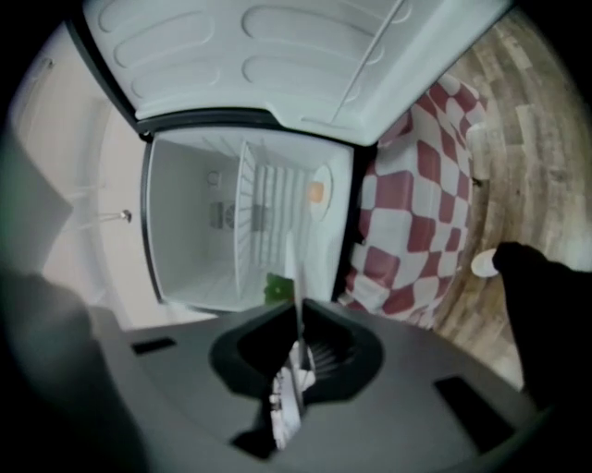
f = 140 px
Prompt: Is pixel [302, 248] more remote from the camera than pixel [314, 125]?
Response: yes

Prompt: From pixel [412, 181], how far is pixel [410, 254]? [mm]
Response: 121

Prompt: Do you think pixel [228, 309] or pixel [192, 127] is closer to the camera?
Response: pixel [192, 127]

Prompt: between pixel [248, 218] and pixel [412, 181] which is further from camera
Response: pixel [248, 218]

